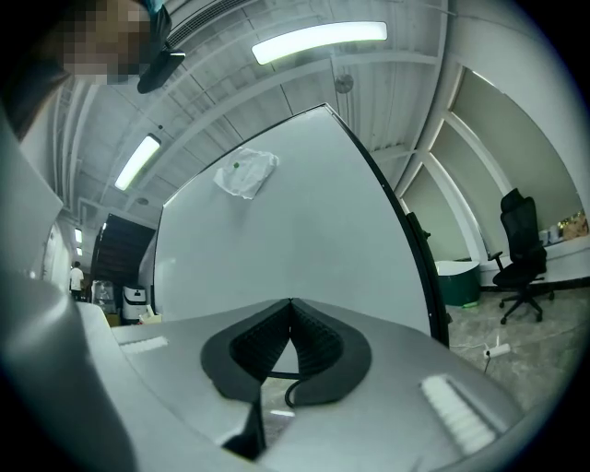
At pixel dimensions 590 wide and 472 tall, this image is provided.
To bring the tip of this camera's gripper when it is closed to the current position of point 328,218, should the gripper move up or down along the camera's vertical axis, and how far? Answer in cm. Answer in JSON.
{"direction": "up", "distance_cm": 8.6}

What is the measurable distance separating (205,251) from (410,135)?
10.276 feet

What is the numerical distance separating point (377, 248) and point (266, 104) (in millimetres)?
1726

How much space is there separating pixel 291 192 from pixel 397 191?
388.8cm

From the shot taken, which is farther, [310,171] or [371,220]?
[310,171]

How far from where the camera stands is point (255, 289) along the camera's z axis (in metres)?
0.332

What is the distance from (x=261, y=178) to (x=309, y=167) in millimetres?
154

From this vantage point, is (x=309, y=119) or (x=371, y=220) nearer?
(x=371, y=220)

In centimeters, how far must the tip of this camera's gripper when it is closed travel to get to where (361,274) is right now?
21.3

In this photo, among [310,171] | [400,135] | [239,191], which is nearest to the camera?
[310,171]

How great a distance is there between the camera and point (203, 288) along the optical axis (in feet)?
1.333

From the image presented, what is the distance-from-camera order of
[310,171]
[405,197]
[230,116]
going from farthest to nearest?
[405,197] > [230,116] > [310,171]

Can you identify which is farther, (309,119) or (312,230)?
(309,119)

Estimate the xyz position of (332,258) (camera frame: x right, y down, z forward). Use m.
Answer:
(0.082, 0.056, 0.291)

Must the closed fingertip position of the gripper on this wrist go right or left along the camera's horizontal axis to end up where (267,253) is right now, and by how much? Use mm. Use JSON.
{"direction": "left", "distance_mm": 59}

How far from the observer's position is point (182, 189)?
66.9cm

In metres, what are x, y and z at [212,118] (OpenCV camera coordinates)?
(-0.817, -1.143, 1.052)

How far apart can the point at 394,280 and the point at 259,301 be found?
30.4 cm

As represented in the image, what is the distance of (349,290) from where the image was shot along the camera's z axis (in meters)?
0.259

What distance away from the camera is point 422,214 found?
2.442 metres

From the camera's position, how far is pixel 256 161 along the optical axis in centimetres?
45.9

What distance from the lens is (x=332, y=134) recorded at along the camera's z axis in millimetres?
388

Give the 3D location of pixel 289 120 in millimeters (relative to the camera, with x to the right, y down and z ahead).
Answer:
(-20, -461, 486)

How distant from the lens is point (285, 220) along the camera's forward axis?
0.357 metres

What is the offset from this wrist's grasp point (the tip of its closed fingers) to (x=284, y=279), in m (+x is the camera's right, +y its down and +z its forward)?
(-0.015, 0.057, 0.208)

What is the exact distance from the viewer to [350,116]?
4.738 ft

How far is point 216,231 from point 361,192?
45.8 centimetres
